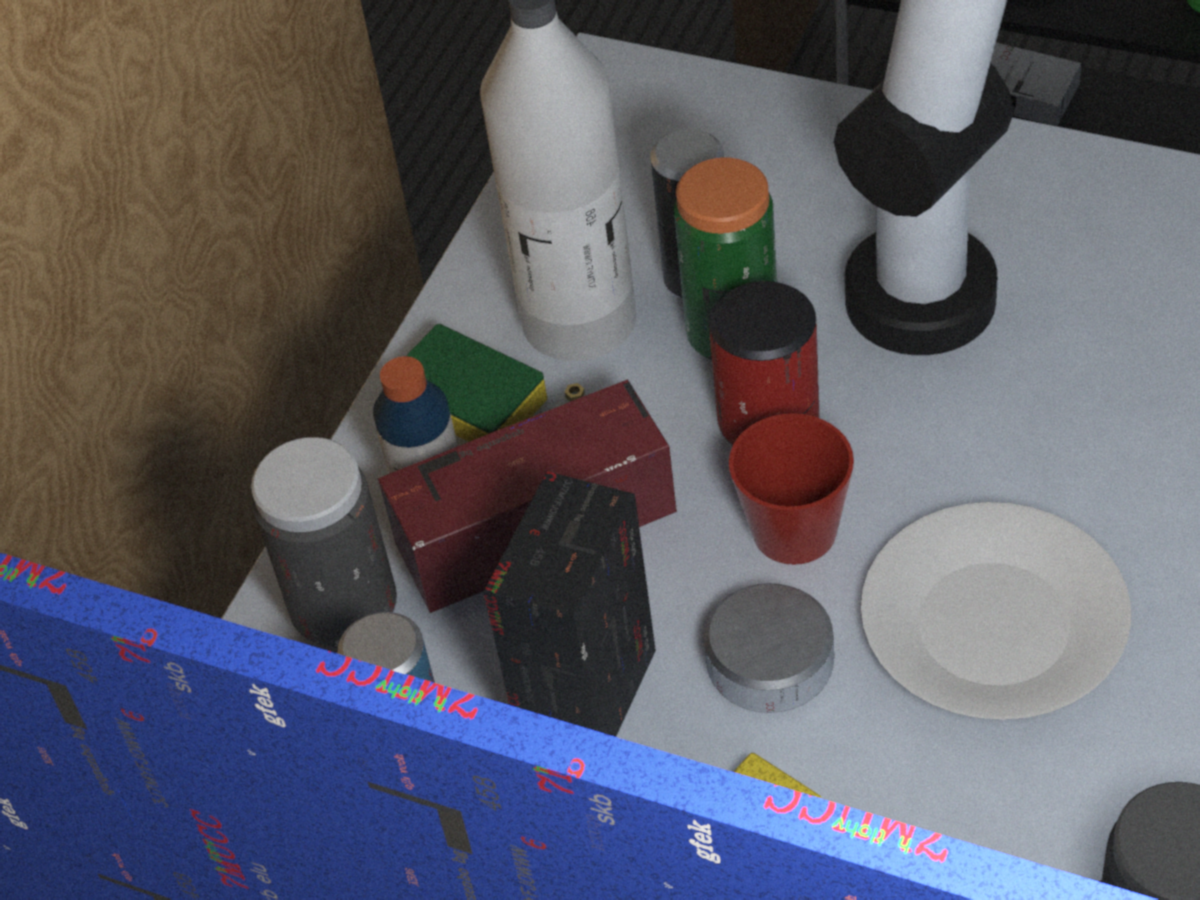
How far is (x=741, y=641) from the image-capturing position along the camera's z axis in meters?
1.491

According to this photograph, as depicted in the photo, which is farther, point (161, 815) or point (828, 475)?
point (828, 475)

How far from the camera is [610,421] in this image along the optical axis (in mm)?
1571

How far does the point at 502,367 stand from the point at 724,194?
0.698ft

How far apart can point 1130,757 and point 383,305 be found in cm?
102.6

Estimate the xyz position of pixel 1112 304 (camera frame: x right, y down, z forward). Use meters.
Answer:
(0.380, -0.108, 1.695)

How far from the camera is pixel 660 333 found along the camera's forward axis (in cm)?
171.9

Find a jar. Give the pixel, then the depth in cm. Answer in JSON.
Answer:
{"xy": [322, 537], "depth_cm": 146.6}

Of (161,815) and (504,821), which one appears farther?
(161,815)

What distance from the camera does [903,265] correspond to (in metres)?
1.641

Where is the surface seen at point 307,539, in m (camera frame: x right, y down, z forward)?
(-0.188, 0.057, 1.466)

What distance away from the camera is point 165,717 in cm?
90.5

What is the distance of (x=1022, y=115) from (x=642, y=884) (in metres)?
2.286

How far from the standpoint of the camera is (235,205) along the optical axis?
6.305 feet

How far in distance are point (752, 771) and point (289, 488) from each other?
0.346 meters

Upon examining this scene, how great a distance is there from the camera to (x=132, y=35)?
5.618 ft

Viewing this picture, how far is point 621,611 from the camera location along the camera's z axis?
1.437 m

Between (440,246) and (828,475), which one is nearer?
(828,475)
